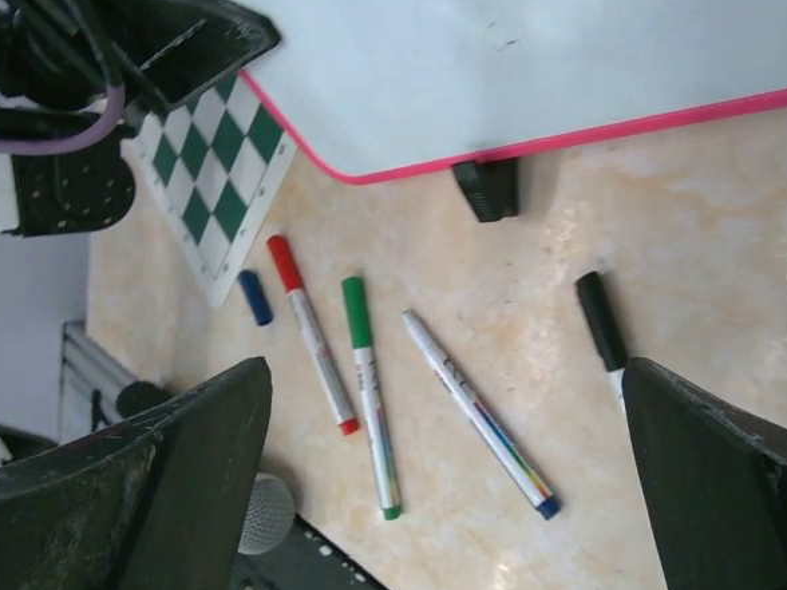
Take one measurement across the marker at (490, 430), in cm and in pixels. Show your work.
True span ≈ 13.0 cm
Edge pixels: (401, 315), (555, 514)
Span in the image = √((555 − 401)² + (514 − 315)²) = 252 px
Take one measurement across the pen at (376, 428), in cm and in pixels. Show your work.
True span ≈ 14.1 cm
Edge pixels: (351, 277), (392, 520)
Span in the image = √((392 − 351)² + (520 − 277)²) = 246 px
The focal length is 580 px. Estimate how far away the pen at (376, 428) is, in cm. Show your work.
Depth = focal length × true span / span in the image = 580 × 14.1 / 246 = 33.2 cm
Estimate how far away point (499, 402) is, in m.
0.29
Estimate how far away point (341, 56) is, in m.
0.25
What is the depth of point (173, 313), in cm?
51.0
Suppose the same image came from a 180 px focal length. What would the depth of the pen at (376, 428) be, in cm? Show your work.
Depth = focal length × true span / span in the image = 180 × 14.1 / 246 = 10.3 cm
